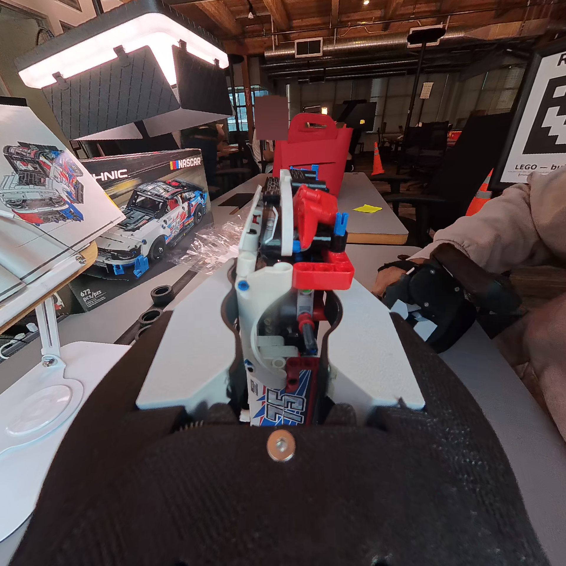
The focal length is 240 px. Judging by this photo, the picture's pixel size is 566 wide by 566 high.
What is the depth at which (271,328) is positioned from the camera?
0.118 m

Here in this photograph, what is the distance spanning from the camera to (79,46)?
1.053ft

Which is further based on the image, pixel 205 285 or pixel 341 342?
pixel 205 285

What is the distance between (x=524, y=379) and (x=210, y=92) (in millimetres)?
659

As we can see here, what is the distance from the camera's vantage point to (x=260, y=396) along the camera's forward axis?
0.480 feet

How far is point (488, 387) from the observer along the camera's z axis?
310 millimetres

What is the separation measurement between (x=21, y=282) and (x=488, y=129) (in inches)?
61.53

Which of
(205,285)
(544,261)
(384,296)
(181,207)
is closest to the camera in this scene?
(205,285)

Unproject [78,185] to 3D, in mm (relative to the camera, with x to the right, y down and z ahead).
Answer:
(-334, -160, 389)

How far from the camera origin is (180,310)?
0.303 feet

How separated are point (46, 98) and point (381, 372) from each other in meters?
0.600

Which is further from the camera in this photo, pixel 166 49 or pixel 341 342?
pixel 166 49

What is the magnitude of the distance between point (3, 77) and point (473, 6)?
7830mm

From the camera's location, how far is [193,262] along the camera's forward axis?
608mm

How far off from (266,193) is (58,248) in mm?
319

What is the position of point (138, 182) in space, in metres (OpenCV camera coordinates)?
(-0.301, -0.210, 0.496)

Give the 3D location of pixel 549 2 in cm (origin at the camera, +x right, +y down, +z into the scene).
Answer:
(468.5, -493.4, 417.3)

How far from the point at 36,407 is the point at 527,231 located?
719 mm

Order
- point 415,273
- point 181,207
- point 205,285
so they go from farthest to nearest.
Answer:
point 181,207 → point 415,273 → point 205,285

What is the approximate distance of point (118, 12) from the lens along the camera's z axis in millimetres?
292

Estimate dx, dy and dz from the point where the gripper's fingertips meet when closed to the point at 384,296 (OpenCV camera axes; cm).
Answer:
(14.3, 3.3, 18.2)

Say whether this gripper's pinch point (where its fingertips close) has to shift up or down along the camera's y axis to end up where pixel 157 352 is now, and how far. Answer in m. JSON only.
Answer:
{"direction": "down", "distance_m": 0.036}

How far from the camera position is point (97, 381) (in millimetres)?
335

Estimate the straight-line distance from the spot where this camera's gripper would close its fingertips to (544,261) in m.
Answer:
0.475

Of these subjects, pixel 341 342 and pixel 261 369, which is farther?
pixel 261 369

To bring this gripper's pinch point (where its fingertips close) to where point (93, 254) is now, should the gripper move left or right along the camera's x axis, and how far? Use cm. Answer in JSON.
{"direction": "left", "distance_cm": 27.4}

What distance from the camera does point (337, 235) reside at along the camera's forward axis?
0.100 meters
